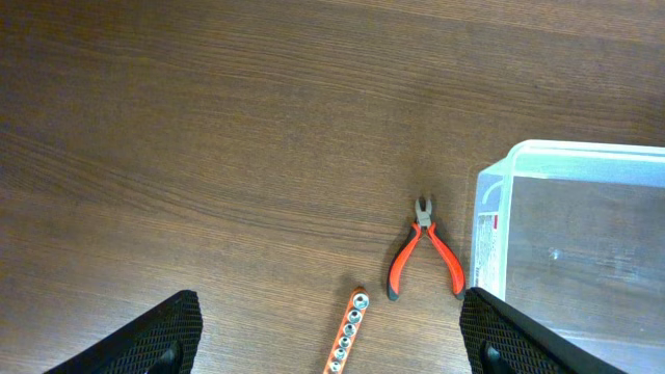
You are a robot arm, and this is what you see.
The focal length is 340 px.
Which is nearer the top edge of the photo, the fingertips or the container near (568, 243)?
The container near (568, 243).
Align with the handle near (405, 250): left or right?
Right.
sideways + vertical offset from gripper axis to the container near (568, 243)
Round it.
0.25 m right, 0.14 m down.
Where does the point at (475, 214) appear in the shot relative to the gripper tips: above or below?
Above.
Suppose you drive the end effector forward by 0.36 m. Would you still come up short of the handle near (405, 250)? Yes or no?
No.
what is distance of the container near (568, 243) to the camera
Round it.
About 0.35 m.
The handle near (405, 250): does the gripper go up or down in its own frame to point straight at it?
Down.
